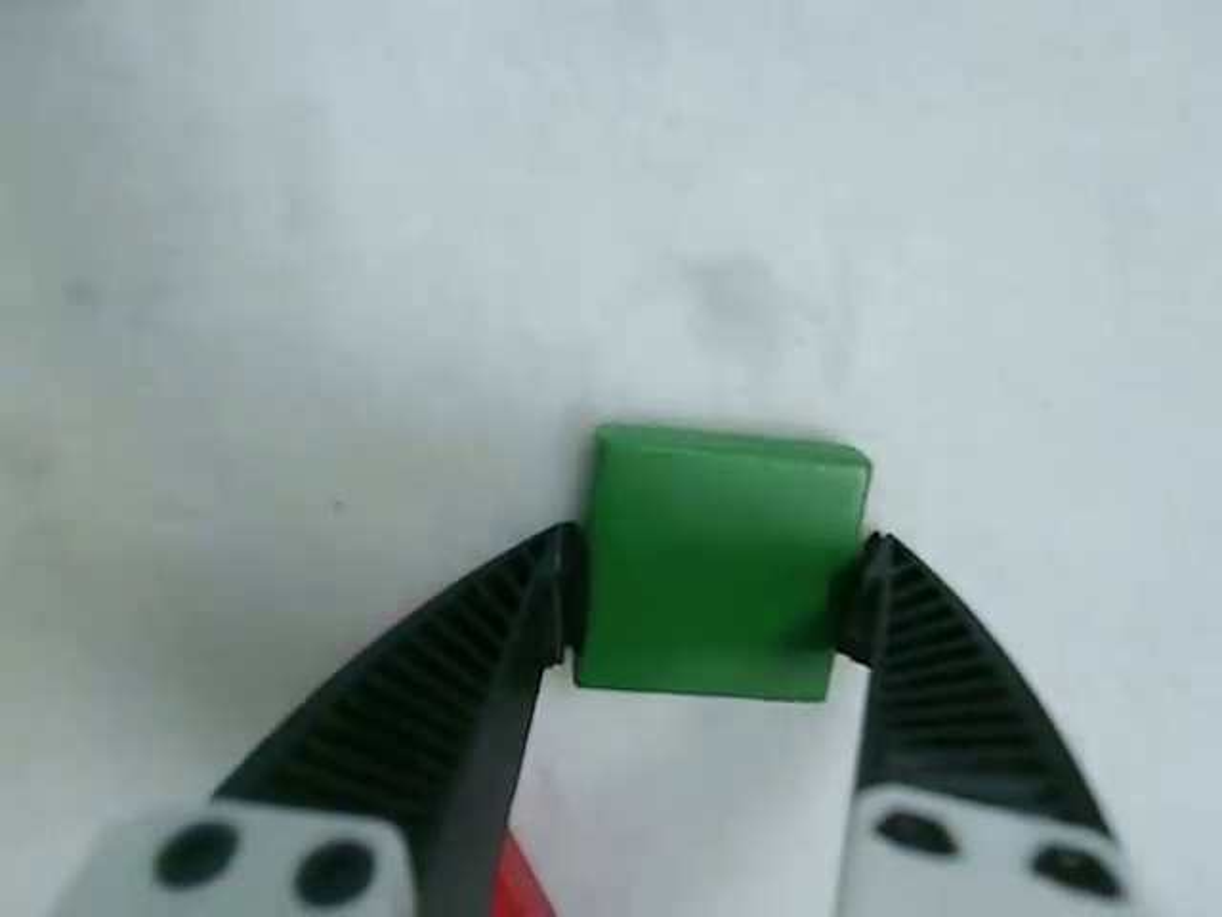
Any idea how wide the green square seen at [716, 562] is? 36 millimetres
